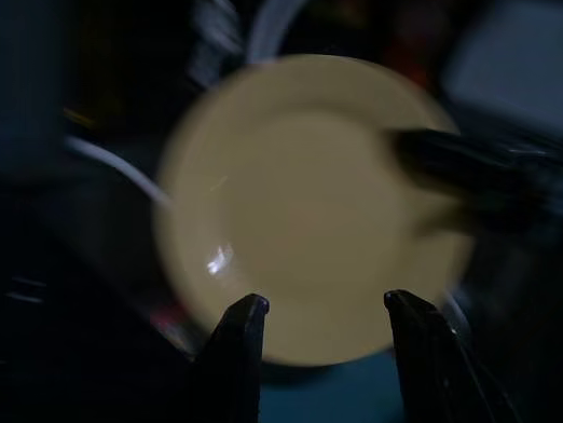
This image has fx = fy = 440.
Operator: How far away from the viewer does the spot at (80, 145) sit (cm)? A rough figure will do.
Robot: 37
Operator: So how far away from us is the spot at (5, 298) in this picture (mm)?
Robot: 207
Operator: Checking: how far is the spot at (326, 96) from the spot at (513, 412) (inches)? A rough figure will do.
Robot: 9
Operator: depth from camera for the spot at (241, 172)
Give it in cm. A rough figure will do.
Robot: 28
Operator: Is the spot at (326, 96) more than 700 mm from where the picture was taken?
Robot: no
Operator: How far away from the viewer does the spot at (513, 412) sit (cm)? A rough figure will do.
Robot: 7
